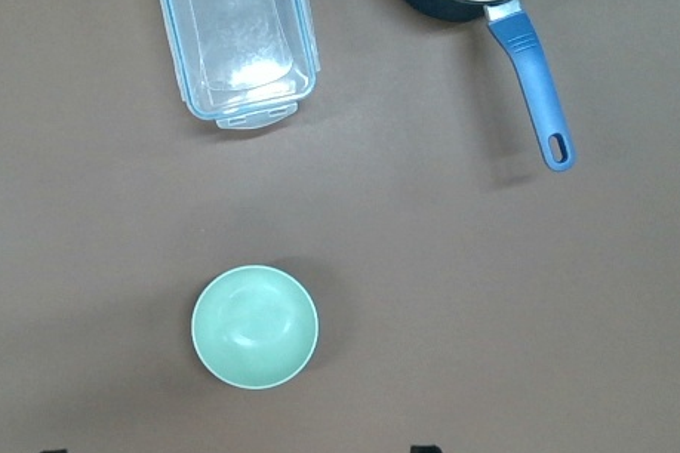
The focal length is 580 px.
Tell me the distance from the viewpoint to the green bowl. Answer: 64.2 cm
is the green bowl thinner than 30 cm across Answer: yes
